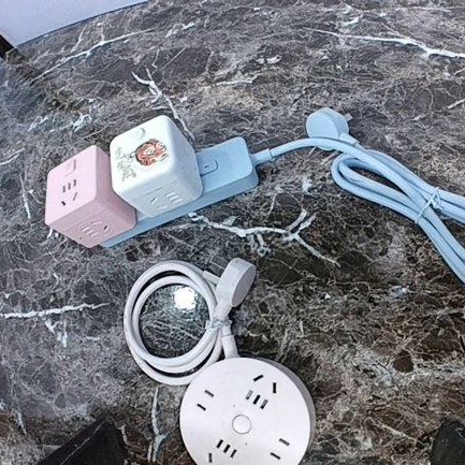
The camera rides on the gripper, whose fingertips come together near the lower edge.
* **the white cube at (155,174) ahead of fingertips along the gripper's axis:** 190mm.
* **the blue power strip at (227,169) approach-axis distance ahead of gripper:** 247mm.
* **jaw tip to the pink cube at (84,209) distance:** 247mm.
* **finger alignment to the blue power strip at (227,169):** Left by 45mm and up by 24mm.
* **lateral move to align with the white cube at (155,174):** Left by 89mm.
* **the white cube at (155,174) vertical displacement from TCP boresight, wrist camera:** Up by 34mm.
